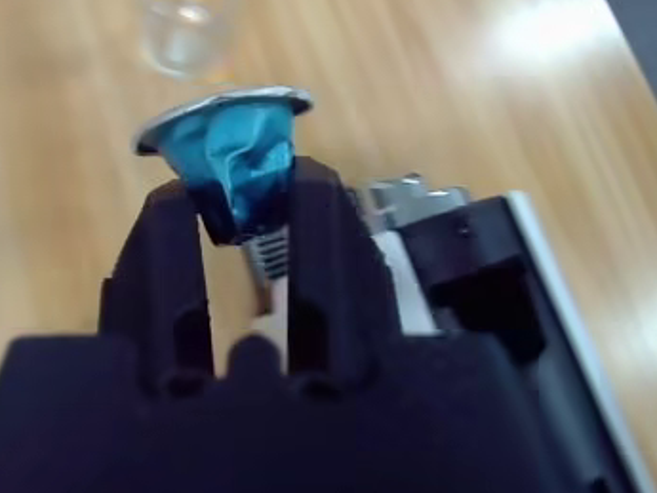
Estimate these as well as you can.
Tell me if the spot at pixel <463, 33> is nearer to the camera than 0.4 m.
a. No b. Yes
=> a. No
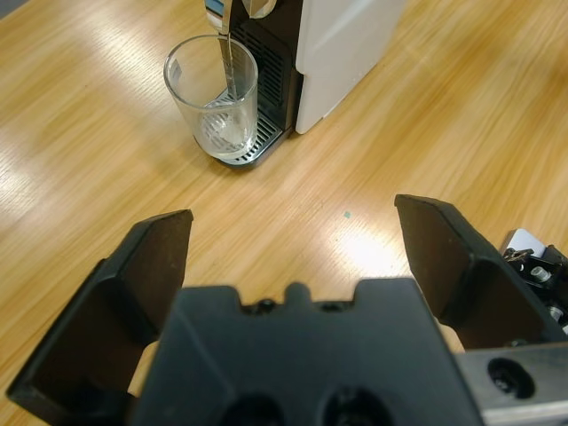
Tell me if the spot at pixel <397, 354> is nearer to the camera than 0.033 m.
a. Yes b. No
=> b. No
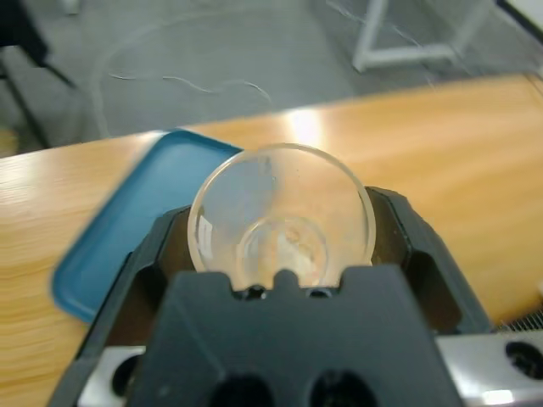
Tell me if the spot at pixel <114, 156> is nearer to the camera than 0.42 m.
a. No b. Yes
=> b. Yes
